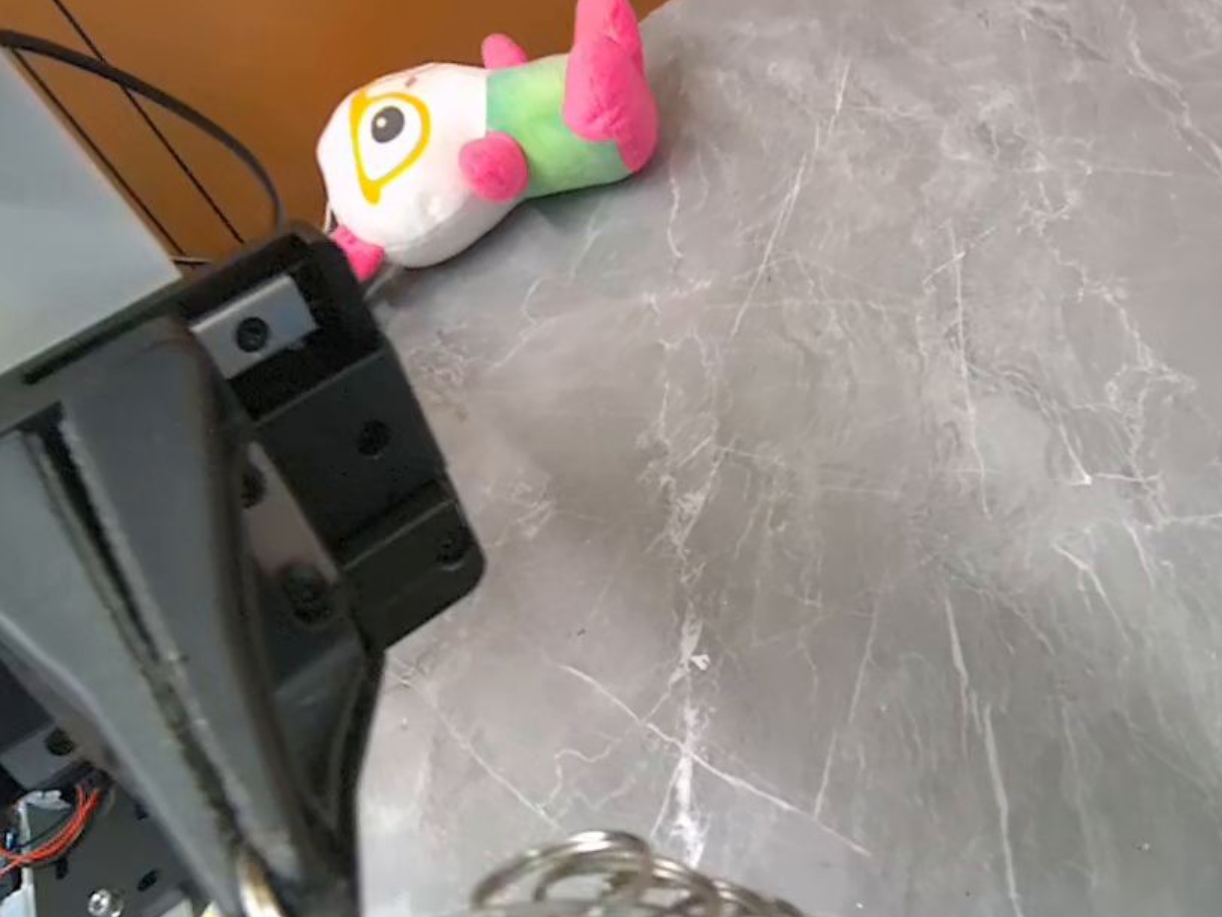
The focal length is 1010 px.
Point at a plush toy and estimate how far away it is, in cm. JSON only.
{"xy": [444, 145], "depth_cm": 51.9}
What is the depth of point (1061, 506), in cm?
36.5
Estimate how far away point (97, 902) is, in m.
0.403
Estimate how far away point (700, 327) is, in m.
0.482
